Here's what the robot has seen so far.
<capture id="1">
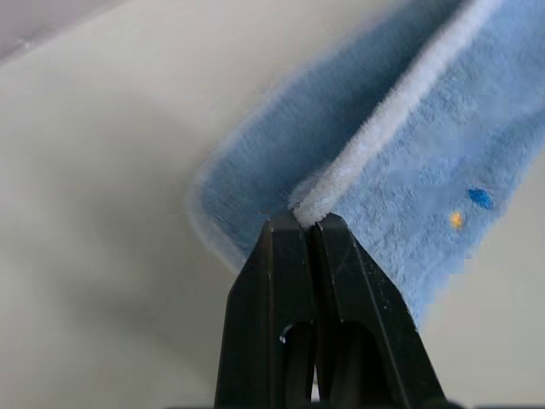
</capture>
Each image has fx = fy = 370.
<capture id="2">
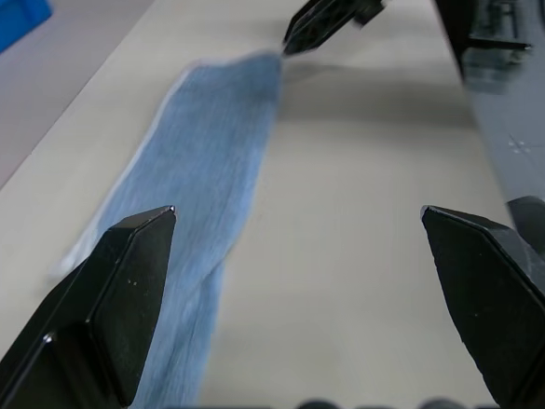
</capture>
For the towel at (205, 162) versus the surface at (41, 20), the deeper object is the surface at (41, 20).
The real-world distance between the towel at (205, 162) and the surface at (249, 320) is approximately 13 centimetres.
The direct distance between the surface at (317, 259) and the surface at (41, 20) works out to 52 centimetres.
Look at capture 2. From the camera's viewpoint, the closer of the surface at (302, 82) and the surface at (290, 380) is the surface at (290, 380).
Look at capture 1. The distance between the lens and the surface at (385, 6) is 21 centimetres.
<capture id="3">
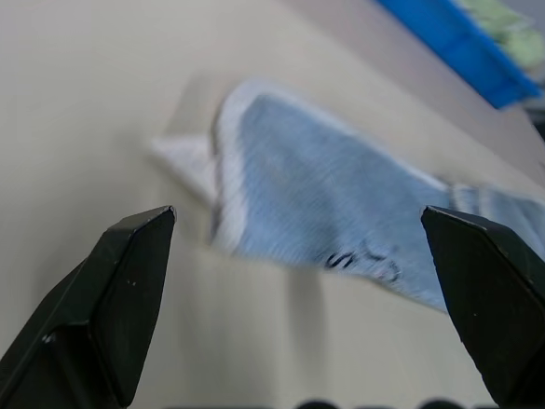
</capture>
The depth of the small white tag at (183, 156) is 15 centimetres.
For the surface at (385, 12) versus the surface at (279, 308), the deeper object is the surface at (385, 12).
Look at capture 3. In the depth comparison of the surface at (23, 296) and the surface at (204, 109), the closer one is the surface at (23, 296).
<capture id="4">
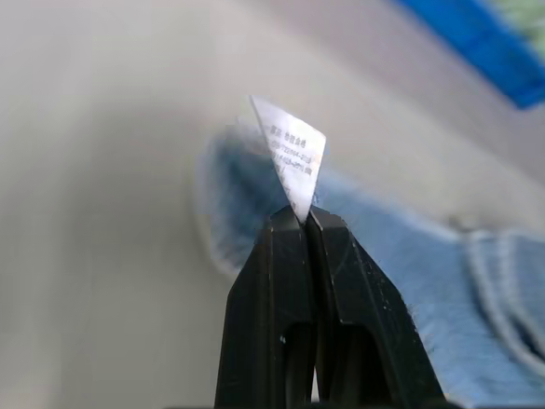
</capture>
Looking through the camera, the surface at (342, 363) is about 6 centimetres away.
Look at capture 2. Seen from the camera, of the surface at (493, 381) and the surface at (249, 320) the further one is the surface at (249, 320).
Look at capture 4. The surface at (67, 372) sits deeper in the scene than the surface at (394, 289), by 4 centimetres.
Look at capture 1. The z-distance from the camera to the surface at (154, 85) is 18 centimetres.
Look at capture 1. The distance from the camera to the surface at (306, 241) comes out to 8 centimetres.
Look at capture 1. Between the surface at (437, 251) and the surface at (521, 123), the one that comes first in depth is the surface at (437, 251).
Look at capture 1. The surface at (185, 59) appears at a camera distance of 19 centimetres.
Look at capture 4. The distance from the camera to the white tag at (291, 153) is 10 centimetres.
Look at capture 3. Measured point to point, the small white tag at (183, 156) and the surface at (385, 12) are 45 centimetres apart.
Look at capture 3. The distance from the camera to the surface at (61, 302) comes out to 6 centimetres.
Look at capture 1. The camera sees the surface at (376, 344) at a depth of 6 centimetres.
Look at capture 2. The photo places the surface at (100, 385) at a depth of 7 centimetres.
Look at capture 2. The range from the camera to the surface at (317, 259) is 23 centimetres.
